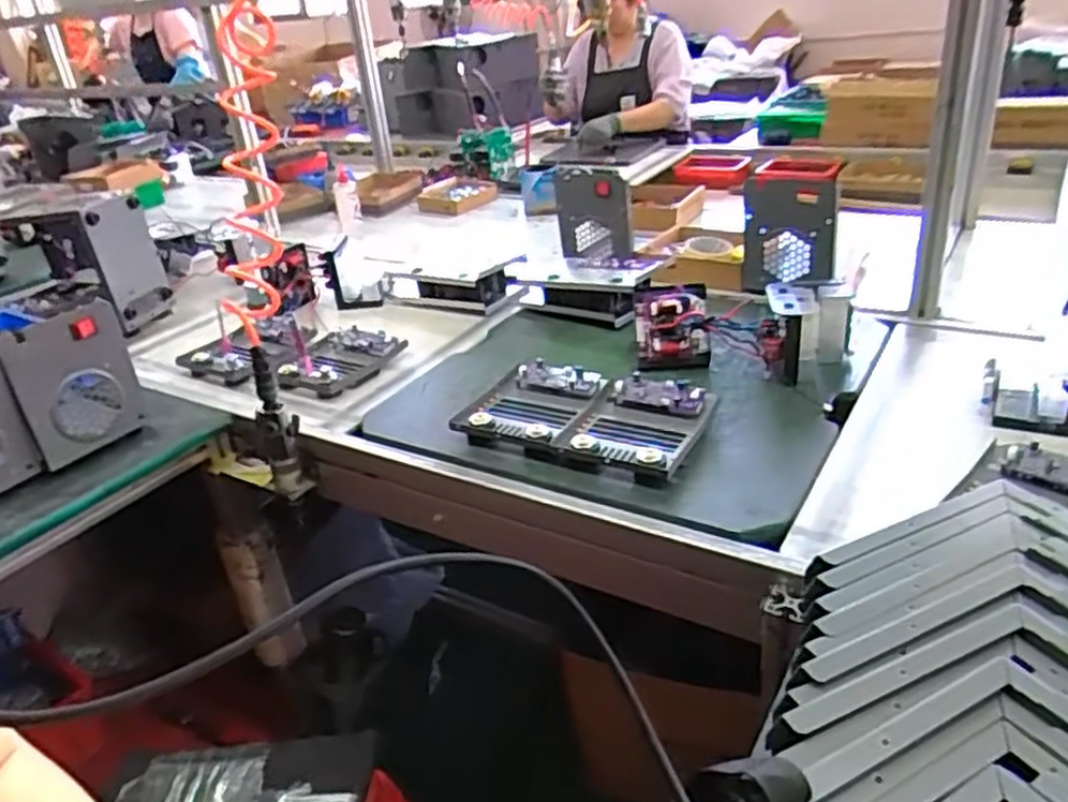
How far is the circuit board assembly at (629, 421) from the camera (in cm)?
98.1
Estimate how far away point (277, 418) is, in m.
1.06
